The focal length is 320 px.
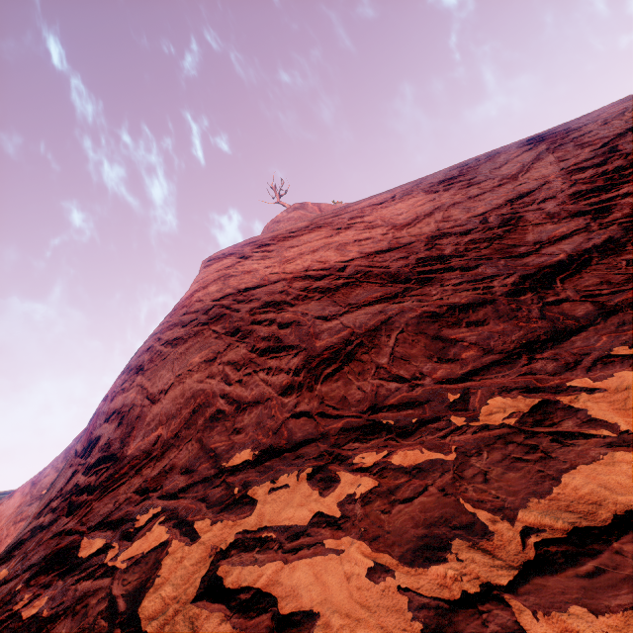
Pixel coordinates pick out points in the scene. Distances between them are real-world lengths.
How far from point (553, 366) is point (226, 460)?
3.15 metres

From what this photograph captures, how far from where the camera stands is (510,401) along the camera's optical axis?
2.45m

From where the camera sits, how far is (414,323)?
4.00 m

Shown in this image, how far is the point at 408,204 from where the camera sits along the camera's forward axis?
30.5 feet

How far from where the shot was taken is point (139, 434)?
4590 mm

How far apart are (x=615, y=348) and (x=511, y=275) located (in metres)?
1.97

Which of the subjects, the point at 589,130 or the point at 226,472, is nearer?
the point at 226,472

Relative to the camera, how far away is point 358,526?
5.86 ft

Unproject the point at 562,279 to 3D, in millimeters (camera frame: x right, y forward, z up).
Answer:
(2879, 3707, 434)

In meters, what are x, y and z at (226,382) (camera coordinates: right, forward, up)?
(-1.31, 4.59, -0.95)

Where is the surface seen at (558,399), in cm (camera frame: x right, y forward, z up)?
(172, 225, -59)

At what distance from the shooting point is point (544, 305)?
341 cm

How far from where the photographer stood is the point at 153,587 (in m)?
1.99

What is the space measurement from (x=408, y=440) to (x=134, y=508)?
2836 millimetres

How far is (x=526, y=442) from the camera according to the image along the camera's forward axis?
1.95m

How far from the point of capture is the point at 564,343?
9.23 feet

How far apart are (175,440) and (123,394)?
2.33 meters

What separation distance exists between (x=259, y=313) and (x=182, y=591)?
4.43 meters

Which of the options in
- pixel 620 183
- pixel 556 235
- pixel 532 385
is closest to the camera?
pixel 532 385

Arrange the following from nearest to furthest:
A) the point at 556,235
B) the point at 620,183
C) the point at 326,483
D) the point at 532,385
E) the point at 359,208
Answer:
1. the point at 326,483
2. the point at 532,385
3. the point at 556,235
4. the point at 620,183
5. the point at 359,208

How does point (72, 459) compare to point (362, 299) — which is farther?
point (72, 459)

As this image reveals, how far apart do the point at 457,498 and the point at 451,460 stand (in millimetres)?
350

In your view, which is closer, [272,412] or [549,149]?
[272,412]
